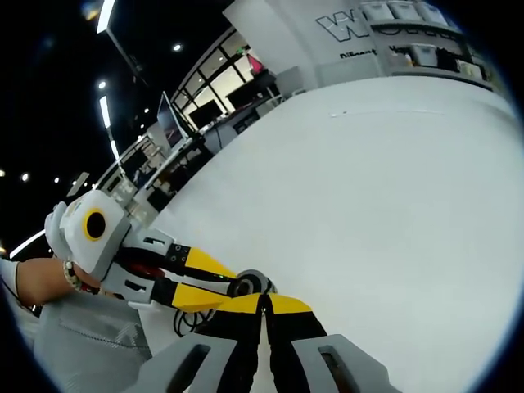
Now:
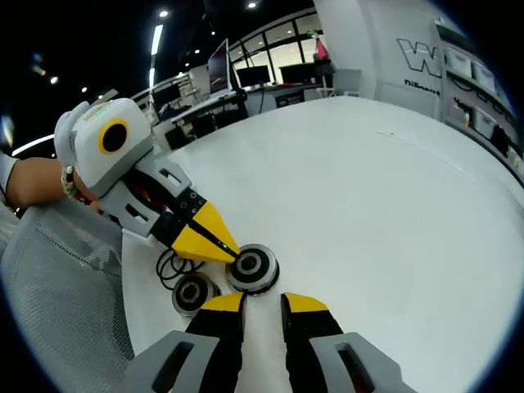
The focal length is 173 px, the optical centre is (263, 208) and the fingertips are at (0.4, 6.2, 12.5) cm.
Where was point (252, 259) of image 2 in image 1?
[245, 286]
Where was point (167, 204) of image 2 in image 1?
[160, 265]
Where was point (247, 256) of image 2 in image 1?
[241, 284]
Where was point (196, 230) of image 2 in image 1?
[188, 284]
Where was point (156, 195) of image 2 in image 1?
[149, 262]
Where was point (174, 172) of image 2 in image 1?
[157, 236]
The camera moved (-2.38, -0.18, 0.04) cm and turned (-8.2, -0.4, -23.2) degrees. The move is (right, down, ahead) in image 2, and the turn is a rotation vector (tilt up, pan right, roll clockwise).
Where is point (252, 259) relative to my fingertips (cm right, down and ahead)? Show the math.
Same point in image 1: (245, 286)
Lens distortion: too large to triangulate
Depth ~ 13.5 cm
Right of the camera = (x - centre x) * depth / focal length = (252 - 263) * 13.5 / 173 = -0.9 cm
Down from the camera = (y - centre y) * depth / focal length = (259 - 208) * 13.5 / 173 = 4.0 cm
From the fingertips = (right, down, depth) - fingertips = (-0.9, 4.0, 13.5) - (0.4, 6.2, 12.5) = (-1.3, -2.2, 1.0) cm
Would closing now pinch that exact spot? no
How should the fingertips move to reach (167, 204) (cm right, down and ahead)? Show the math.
Same point in image 1: (160, 265)
Lens distortion: too large to triangulate
Depth ~ 13.5 cm
Right of the camera ~ -8.5 cm
Down from the camera ~ -0.4 cm
From the fingertips = (right, down, depth) - fingertips = (-8.5, -0.4, 13.5) - (0.4, 6.2, 12.5) = (-8.9, -6.6, 1.0) cm
Would closing now pinch that exact spot? no
